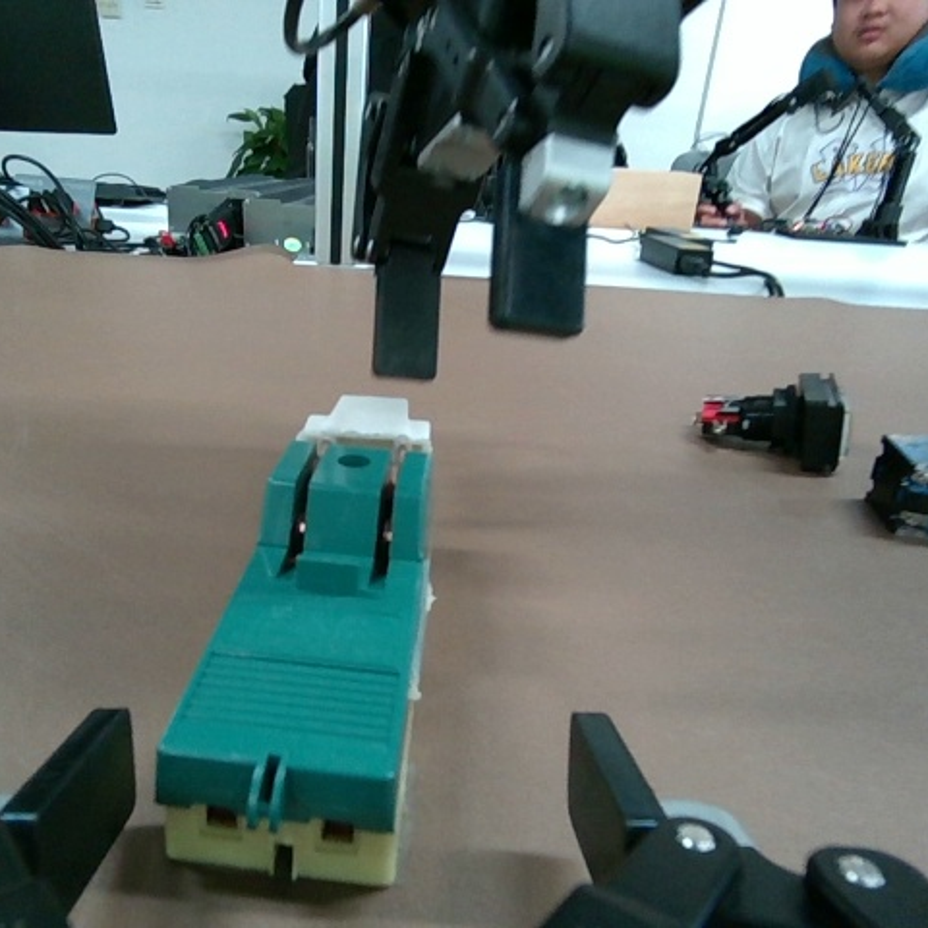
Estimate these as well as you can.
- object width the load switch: 0.04m.
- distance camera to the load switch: 0.15m.
